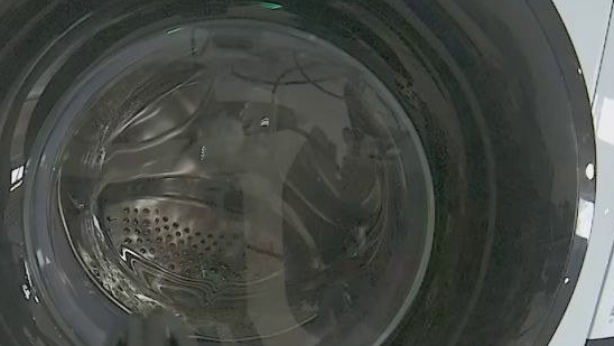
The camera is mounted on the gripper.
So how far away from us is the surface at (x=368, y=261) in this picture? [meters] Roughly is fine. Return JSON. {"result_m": 0.41}
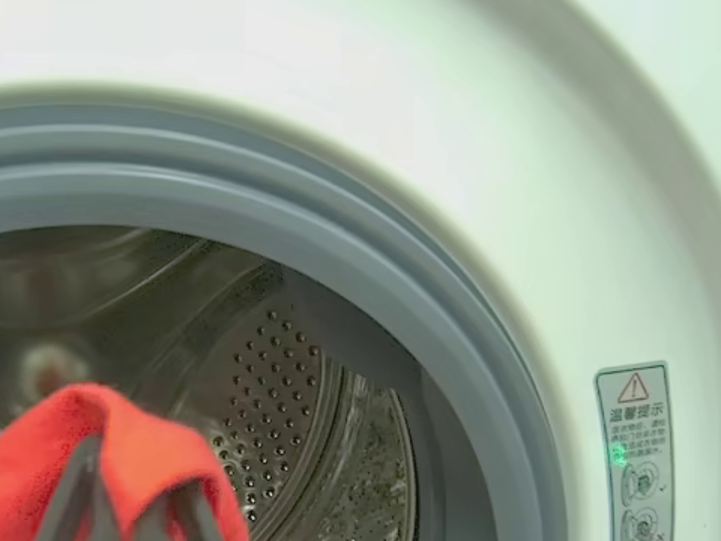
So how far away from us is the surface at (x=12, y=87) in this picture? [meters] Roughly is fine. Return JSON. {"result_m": 0.16}
